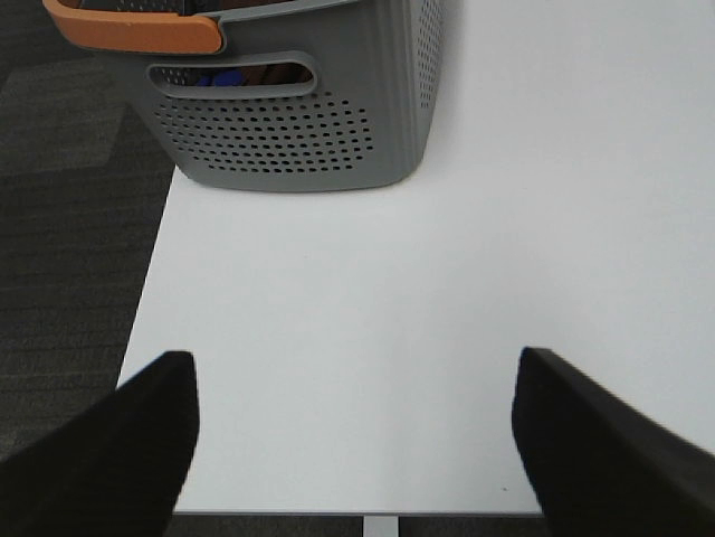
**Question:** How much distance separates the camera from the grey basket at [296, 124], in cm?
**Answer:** Approx. 42.5 centimetres.

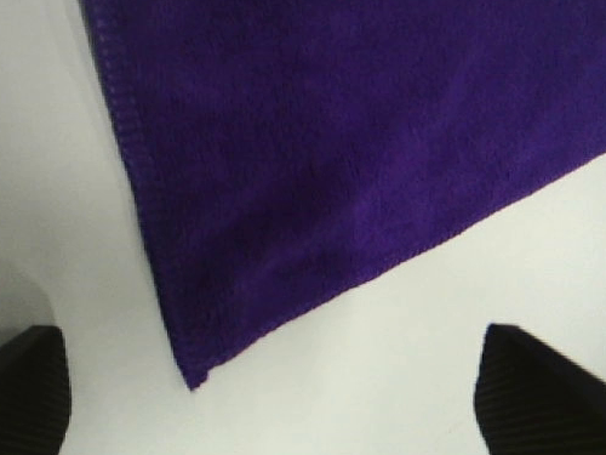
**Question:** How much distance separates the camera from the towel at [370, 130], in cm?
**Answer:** Approx. 16.2 centimetres.

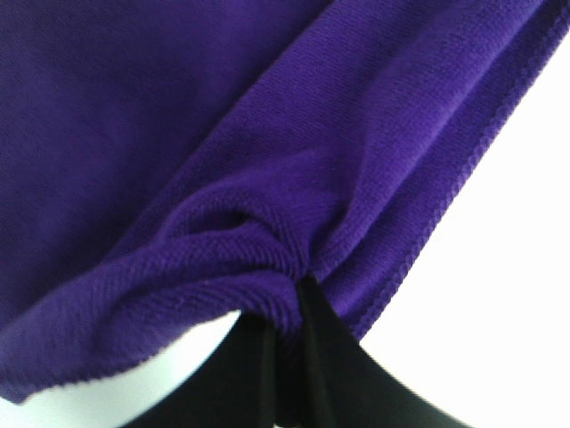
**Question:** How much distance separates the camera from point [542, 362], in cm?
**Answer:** Approx. 23.9 centimetres.

